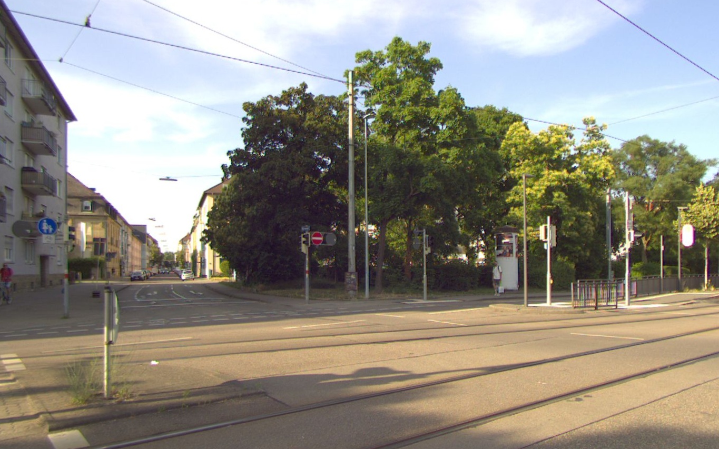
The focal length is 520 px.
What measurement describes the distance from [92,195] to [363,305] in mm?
72024

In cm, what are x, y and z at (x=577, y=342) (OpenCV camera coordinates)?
(415, 217, 993)

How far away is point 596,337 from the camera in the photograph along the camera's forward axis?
10.5m

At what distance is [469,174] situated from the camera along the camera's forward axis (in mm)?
27299

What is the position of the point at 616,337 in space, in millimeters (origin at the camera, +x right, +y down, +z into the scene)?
(5274, 2242, 10721)

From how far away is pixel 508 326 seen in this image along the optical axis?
12.2 metres

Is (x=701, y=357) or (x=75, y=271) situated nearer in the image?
(x=701, y=357)

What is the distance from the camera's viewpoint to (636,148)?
5231cm

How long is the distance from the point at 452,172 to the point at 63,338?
17686mm

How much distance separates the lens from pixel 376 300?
863 inches

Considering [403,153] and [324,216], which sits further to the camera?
[324,216]

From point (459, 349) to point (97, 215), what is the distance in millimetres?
80719

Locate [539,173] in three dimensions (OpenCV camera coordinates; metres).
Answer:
(12.79, -3.47, 37.90)

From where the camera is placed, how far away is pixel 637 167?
53015 millimetres

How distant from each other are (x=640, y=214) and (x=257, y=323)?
46.5 meters

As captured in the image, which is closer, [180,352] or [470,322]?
[180,352]

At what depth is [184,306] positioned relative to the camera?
19979 millimetres

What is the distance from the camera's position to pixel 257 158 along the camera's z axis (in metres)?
31.7

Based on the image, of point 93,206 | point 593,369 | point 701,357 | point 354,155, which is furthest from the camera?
point 93,206

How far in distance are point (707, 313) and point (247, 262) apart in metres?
27.9

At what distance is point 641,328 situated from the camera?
12247 mm

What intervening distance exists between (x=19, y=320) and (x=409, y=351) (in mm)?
13221

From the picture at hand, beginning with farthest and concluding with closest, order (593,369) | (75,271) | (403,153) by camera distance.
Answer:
(75,271) → (403,153) → (593,369)
